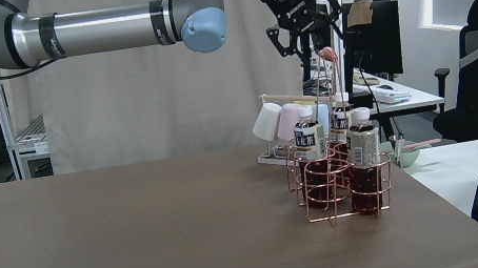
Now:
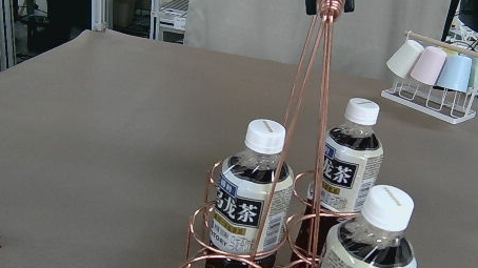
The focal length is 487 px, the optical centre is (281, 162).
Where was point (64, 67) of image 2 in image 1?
out of view
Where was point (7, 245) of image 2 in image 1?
out of view
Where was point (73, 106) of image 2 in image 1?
out of view
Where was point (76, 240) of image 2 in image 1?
out of view
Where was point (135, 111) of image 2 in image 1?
out of view
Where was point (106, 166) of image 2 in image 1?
out of view
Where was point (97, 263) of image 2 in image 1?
out of view
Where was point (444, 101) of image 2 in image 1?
hidden
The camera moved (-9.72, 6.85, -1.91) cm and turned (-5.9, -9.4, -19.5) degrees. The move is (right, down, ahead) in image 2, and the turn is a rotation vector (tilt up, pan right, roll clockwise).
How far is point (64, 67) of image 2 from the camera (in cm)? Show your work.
In image 1: out of view, so can't triangulate
Depth by eye ≈ 113.3 cm
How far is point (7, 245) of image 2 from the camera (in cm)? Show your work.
In image 1: out of view, so can't triangulate
Depth by eye ≈ 55.4 cm
